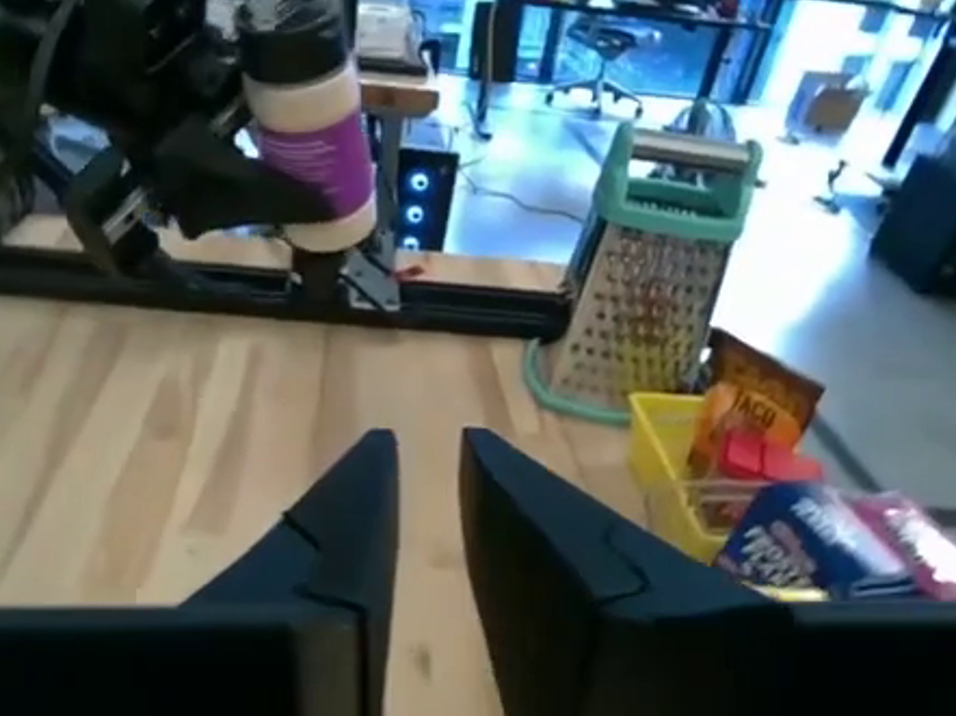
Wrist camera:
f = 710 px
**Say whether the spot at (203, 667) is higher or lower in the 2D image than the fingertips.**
lower

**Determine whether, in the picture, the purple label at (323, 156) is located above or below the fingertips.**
above

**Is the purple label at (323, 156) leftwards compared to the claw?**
yes

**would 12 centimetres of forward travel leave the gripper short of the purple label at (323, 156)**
yes

